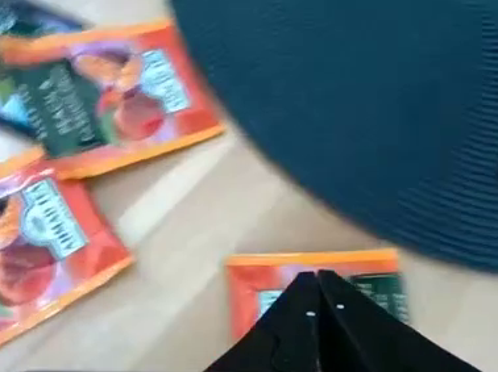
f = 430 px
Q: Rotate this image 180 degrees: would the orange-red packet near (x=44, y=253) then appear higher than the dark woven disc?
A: yes
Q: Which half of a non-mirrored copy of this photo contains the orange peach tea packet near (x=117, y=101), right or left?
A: left
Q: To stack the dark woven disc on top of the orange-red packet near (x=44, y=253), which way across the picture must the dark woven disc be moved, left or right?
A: left
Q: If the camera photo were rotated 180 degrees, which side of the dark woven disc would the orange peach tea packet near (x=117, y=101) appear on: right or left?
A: right
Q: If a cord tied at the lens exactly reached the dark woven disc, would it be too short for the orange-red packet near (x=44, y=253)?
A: no
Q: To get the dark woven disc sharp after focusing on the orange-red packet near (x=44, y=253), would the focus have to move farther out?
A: yes
